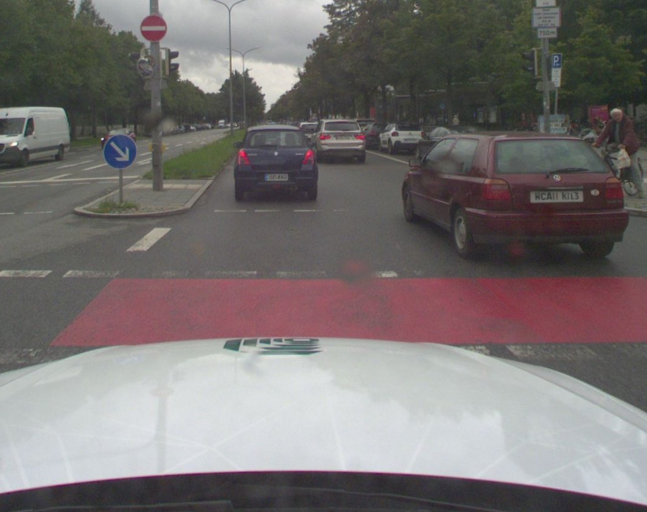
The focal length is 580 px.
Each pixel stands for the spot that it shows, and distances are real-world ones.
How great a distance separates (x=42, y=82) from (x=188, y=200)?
34.2 metres

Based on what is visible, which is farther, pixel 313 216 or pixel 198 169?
pixel 198 169

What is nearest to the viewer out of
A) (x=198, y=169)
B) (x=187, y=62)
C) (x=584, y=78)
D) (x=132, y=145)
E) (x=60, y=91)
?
(x=132, y=145)

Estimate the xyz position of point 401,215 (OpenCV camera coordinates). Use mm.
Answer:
(1236, -672, 9762)

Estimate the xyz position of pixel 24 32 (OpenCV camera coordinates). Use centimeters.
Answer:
(-1706, -1221, 3000)

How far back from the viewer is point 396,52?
2468 cm

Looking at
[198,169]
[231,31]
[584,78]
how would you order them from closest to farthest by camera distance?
[198,169], [584,78], [231,31]

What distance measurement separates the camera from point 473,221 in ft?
20.8

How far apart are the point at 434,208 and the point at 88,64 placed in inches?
1749

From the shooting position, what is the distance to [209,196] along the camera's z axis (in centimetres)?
1241

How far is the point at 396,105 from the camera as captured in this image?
221 feet

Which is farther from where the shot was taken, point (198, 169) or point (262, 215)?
point (198, 169)

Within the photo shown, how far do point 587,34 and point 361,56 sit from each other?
12.0 meters

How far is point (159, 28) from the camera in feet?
38.7

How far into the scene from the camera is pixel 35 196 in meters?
12.3

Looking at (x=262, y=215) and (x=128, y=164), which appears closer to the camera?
(x=128, y=164)

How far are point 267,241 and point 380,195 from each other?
17.4ft

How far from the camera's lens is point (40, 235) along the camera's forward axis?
7.81 meters

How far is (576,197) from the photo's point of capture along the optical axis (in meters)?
5.87

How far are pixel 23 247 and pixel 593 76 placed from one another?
88.4 ft

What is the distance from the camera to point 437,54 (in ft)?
81.6

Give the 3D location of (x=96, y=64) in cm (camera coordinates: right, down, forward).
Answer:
(-1980, -1601, 4700)

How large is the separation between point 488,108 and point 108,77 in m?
33.5
